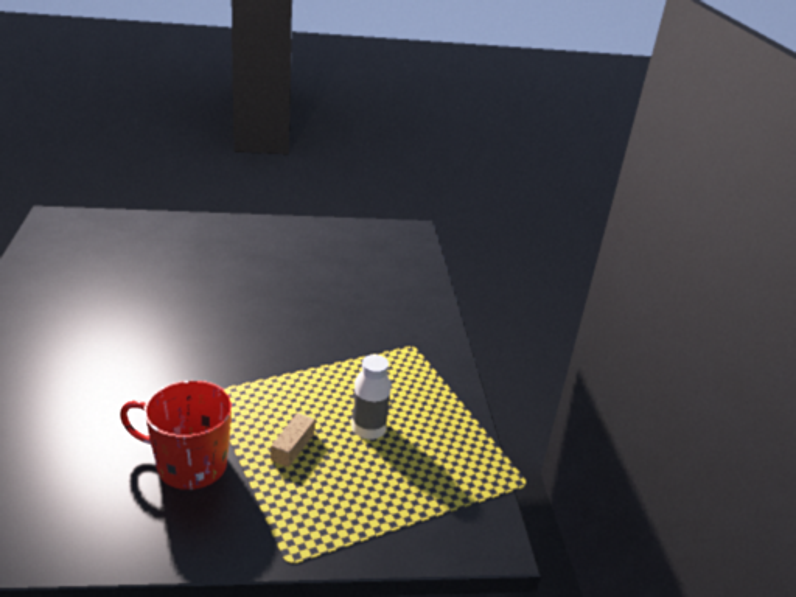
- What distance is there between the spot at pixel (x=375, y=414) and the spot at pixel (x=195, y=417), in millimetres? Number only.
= 212
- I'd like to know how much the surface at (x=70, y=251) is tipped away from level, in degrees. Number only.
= 0
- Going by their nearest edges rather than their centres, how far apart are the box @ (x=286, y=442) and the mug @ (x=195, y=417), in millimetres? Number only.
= 47
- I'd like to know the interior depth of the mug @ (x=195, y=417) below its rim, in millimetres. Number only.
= 81
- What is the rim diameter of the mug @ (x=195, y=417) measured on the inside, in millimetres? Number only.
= 90
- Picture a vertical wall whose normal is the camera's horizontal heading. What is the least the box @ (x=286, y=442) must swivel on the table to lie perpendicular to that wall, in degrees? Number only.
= 19
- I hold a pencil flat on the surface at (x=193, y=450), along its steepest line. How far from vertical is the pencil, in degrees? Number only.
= 4
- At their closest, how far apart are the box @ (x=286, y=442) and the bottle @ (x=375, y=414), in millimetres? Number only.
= 47
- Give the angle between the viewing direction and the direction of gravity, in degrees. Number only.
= 58
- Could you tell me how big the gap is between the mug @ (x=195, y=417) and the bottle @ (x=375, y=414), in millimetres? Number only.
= 150
